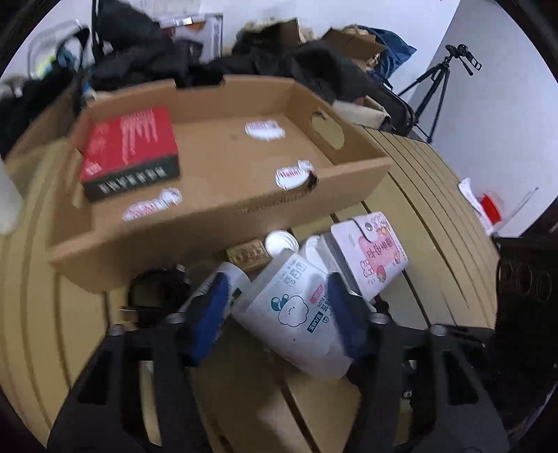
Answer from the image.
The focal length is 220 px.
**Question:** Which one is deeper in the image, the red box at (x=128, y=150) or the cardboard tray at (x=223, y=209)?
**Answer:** red box

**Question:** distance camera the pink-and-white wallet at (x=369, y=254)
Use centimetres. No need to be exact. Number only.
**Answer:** 18

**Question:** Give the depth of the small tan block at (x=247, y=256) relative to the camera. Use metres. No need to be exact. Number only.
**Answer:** 0.17

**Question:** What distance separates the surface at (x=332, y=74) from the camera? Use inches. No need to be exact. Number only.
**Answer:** 14

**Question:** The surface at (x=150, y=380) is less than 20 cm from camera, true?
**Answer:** yes

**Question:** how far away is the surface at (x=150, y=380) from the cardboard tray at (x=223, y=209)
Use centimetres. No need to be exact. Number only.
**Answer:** 14

